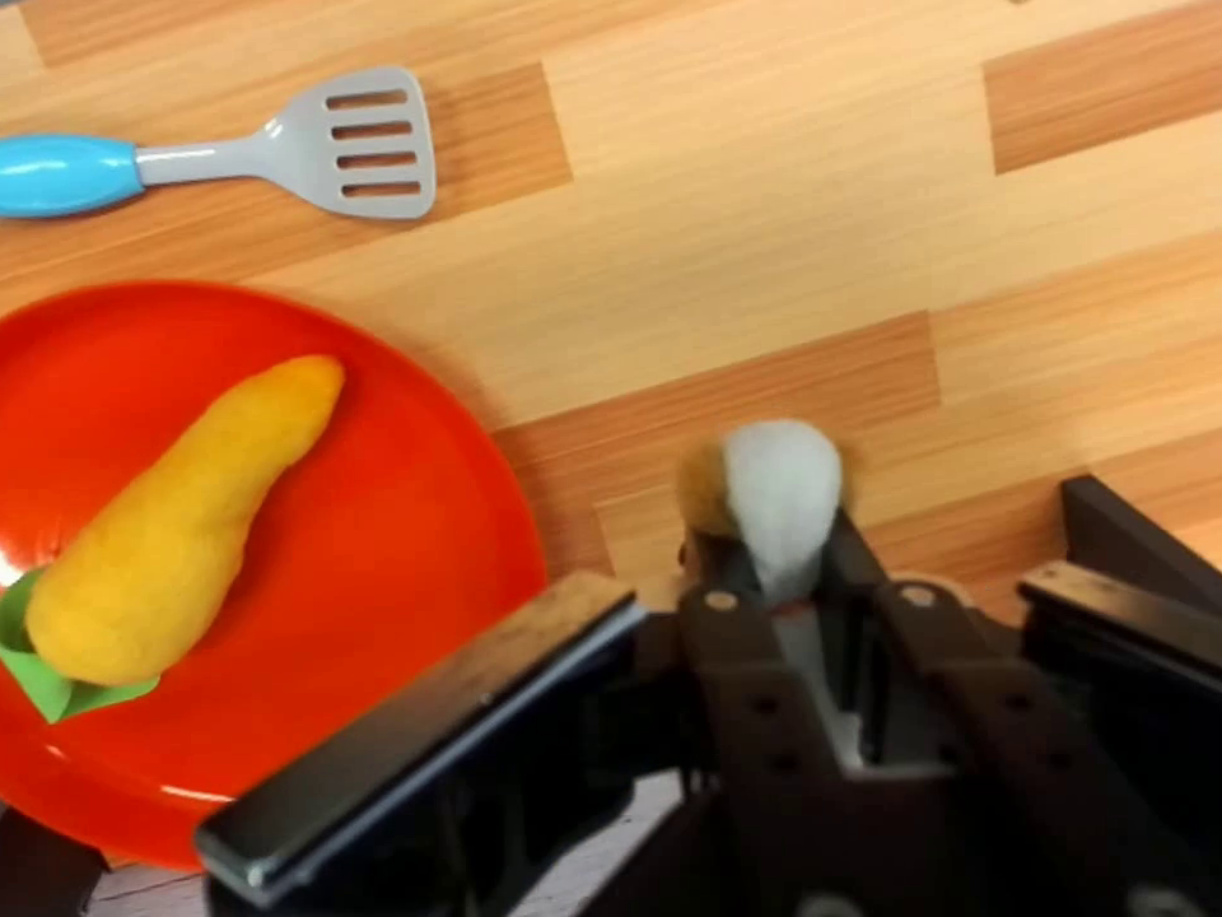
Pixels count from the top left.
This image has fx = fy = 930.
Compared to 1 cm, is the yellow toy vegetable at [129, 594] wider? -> Yes
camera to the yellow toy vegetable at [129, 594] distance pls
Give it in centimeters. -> Roughly 23.4 cm
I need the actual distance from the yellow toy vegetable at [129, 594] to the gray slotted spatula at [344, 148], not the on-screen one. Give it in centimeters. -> Roughly 12.4 cm
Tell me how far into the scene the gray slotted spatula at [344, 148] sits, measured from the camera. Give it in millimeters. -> Roughly 232 mm
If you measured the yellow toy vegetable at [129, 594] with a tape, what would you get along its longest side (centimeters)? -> Roughly 10.5 cm
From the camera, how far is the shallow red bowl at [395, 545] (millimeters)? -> Roughly 276 mm
